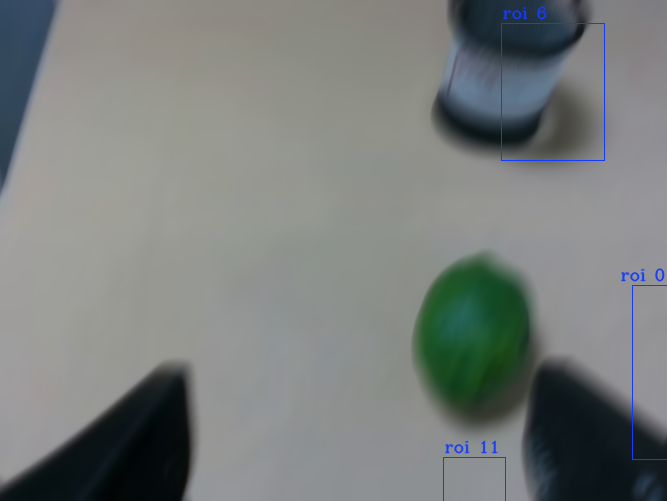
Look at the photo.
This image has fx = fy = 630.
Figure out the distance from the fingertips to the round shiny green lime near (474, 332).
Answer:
8.0 inches.
